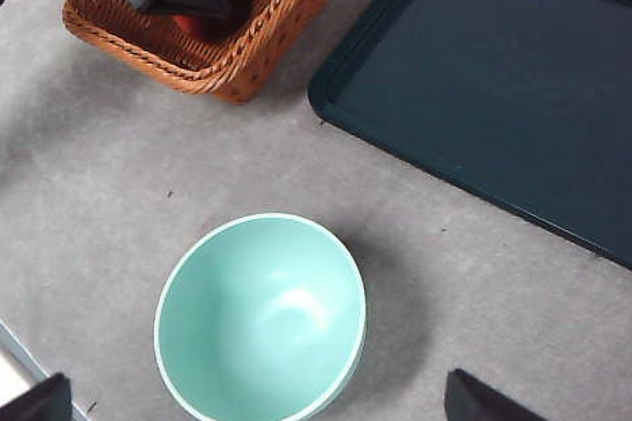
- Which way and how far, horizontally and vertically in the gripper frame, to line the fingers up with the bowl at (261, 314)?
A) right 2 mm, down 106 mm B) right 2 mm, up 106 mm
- A
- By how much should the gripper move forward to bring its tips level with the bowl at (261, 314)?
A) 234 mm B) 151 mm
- A
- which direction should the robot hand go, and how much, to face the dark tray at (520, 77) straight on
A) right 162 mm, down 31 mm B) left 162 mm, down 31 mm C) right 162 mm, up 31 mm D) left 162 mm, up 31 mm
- C
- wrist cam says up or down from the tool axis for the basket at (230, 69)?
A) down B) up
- B
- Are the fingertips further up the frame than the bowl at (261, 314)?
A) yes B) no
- B
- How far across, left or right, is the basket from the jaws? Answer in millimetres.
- Left 18 mm.
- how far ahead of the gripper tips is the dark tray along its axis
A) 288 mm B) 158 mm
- A
